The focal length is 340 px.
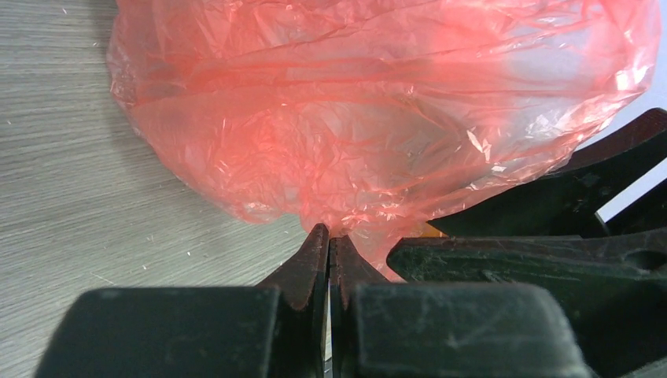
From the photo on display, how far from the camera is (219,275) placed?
0.303m

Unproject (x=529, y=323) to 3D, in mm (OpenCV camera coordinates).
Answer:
(19, 12, 32)

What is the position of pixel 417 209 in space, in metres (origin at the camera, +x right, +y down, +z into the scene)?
(0.040, 0.009, 0.163)

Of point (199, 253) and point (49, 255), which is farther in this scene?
point (199, 253)

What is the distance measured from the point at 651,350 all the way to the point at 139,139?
307mm

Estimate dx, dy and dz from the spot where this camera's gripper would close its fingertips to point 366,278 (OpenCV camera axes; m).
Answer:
(0.011, 0.004, -0.063)

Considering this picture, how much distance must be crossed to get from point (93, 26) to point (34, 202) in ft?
0.430

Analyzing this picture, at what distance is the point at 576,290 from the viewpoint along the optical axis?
0.357ft

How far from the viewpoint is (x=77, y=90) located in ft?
0.775

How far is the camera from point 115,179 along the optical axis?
25.1cm

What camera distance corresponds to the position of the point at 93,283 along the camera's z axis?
240 mm

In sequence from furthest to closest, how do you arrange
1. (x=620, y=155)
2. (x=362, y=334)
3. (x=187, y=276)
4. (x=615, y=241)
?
(x=187, y=276), (x=620, y=155), (x=615, y=241), (x=362, y=334)

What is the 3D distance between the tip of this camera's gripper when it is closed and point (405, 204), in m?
0.041

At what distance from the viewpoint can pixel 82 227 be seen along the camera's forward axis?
0.237 m

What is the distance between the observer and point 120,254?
25.2cm

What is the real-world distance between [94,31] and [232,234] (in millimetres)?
188

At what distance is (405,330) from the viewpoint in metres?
0.032

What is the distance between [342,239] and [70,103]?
0.754 ft

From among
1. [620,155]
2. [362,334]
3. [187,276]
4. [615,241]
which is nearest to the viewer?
[362,334]

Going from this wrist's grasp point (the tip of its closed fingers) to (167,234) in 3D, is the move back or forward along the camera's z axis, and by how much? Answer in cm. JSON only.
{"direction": "forward", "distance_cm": 12.5}

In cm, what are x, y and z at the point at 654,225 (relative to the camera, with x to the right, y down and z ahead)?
(12.8, 1.4, 13.4)

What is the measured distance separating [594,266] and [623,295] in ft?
0.043

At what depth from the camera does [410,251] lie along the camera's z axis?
0.130m

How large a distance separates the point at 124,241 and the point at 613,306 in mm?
287

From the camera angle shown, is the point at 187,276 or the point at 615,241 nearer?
the point at 615,241

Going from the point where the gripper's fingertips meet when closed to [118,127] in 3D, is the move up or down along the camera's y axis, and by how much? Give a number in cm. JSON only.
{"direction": "up", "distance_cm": 6.5}

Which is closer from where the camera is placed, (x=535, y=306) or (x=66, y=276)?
(x=535, y=306)
